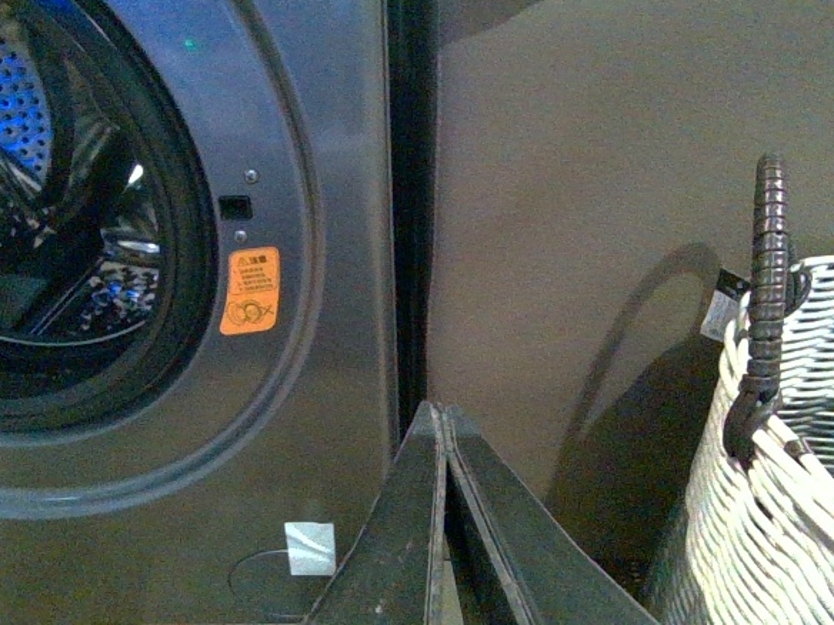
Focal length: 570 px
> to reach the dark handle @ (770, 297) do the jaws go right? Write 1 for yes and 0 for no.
1
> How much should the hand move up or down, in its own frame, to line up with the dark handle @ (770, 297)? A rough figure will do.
down by 4 cm
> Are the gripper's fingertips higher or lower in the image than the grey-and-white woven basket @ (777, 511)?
higher
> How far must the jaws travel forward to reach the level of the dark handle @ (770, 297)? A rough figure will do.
12 cm
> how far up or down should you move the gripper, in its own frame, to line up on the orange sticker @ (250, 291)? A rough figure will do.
down by 11 cm
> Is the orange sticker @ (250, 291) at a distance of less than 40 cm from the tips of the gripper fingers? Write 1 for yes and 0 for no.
1
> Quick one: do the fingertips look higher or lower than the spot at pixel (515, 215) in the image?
lower
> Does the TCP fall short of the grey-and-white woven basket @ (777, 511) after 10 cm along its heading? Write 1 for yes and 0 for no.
0
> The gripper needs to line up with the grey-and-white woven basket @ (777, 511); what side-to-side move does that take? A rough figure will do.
right by 14 cm
